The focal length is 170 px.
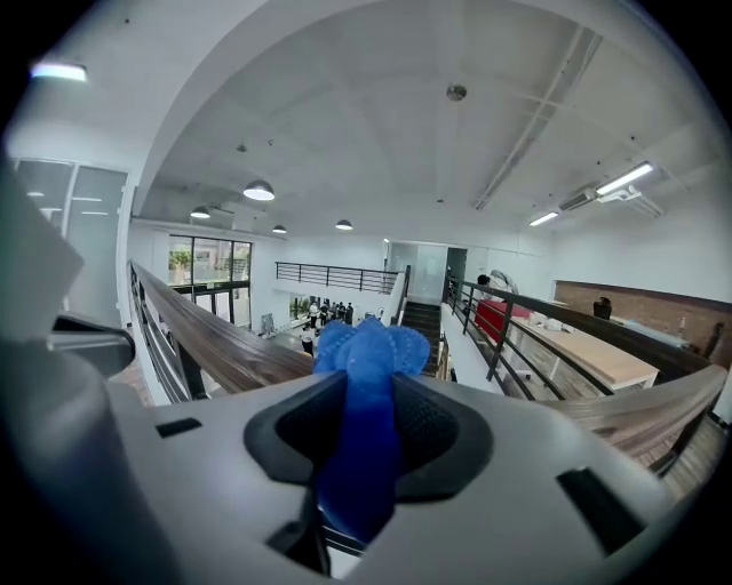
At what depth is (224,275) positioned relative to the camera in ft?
19.166

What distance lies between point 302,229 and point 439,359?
7.126m

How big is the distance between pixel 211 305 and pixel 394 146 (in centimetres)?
795.6

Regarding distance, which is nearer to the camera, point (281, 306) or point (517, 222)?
point (517, 222)

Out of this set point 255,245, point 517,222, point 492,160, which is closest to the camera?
point 492,160

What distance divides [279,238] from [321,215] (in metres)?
2.496

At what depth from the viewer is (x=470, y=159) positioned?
2807 mm

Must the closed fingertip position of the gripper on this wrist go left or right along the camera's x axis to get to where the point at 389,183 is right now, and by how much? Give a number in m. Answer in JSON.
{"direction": "right", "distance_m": 0.664}

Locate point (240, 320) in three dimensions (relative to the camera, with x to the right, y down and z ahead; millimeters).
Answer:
(-5682, 1524, 6683)

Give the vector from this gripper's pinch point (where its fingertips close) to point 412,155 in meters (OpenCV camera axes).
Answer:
(1.002, -2.924, 3.070)

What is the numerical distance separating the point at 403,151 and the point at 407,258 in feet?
16.526

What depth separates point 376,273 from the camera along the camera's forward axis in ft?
21.603

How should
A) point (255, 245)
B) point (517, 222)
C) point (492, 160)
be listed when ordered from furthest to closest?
point (255, 245), point (517, 222), point (492, 160)

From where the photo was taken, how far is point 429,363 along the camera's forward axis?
13.710 feet

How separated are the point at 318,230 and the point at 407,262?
4175 millimetres

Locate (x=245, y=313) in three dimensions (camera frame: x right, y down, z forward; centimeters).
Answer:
(-556.8, 123.5, 689.7)

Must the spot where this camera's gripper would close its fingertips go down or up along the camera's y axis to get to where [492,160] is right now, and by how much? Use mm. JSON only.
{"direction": "up", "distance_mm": 2678}

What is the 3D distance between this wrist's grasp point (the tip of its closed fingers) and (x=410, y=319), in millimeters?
5596

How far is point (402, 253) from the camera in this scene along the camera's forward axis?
7784 millimetres

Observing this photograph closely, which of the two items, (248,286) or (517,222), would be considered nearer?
(517,222)

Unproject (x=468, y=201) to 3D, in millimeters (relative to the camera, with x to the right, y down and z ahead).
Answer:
(3320, -2791, 4826)

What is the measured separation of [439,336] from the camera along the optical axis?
4767 millimetres

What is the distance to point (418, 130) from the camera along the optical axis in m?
2.385

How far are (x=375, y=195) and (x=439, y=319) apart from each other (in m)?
4.615

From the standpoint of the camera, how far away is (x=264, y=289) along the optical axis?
7626 mm

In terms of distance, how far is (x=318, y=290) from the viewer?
7.329m

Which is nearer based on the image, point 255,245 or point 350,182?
point 350,182
